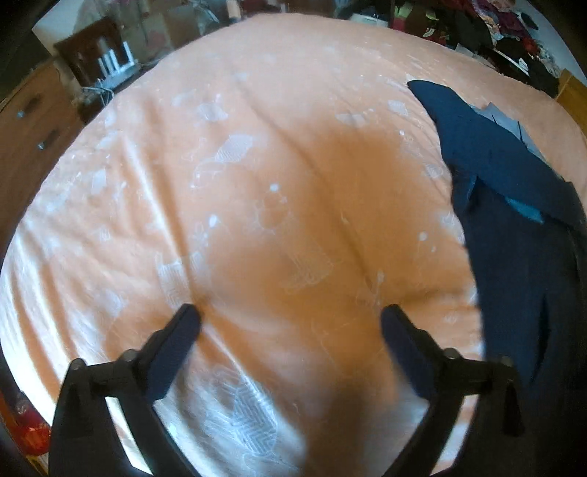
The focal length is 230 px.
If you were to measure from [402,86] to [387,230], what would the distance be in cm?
25.2

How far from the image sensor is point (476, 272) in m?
0.111

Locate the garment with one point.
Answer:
[514,235]

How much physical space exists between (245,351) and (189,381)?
0.111 ft

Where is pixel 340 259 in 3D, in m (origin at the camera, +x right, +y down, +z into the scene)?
(0.024, 0.008, 0.114)

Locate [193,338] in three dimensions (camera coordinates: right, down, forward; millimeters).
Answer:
(-45, 42, 90)

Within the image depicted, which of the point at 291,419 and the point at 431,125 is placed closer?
the point at 291,419

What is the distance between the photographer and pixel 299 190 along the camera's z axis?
0.428 feet

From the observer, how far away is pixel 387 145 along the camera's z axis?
0.158m

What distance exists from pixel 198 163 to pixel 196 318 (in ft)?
0.343

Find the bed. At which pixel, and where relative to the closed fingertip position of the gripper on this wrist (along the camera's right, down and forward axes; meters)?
[264, 191], offset (-0.016, -0.066, -0.001)

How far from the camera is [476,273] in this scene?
0.110 metres

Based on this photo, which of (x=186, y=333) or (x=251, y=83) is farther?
(x=251, y=83)

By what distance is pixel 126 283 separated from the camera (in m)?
0.107

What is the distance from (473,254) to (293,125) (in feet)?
0.532

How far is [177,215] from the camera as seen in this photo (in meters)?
0.124

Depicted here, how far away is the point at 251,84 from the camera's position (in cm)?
20.1

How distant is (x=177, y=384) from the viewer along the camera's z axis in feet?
0.280

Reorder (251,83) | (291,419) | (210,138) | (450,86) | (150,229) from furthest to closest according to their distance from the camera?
(450,86) → (251,83) → (210,138) → (150,229) → (291,419)
